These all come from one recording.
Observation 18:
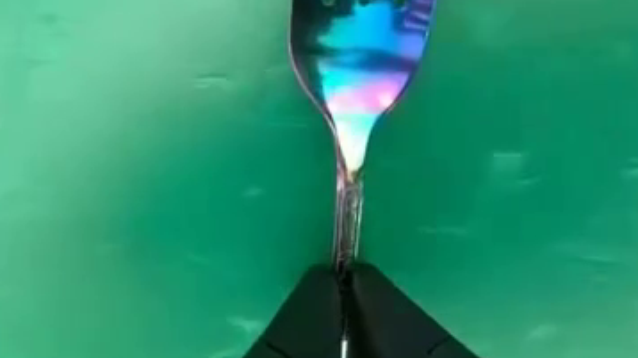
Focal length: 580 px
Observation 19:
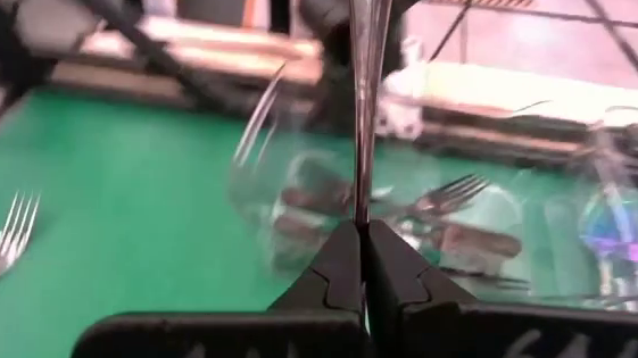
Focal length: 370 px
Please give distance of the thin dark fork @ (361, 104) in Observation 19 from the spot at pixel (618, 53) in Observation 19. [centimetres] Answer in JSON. {"result_cm": 289.6}
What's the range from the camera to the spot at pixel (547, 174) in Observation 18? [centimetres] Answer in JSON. {"result_cm": 11.2}
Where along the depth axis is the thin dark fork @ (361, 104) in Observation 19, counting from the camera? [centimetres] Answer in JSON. {"result_cm": 10.0}
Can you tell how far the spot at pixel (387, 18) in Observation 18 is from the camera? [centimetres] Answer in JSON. {"result_cm": 10.2}
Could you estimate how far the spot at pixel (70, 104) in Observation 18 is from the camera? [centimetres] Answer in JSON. {"result_cm": 11.4}
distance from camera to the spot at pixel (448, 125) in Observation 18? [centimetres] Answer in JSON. {"result_cm": 11.1}
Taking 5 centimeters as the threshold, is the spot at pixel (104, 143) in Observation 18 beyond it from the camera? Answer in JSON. {"result": true}
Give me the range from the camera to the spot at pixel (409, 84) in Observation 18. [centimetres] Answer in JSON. {"result_cm": 10.8}
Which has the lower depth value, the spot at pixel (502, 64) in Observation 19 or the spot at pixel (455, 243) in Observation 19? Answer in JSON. {"result": "spot at pixel (455, 243) in Observation 19"}
